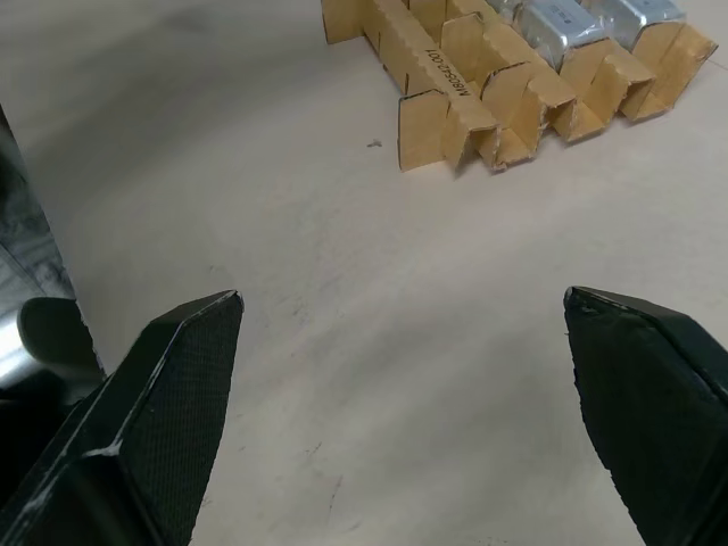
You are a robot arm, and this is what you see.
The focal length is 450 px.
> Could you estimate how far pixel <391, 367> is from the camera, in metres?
0.194 m
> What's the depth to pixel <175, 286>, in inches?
8.9 in
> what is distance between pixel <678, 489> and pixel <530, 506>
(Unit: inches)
4.1 in
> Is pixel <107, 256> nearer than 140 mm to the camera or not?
no
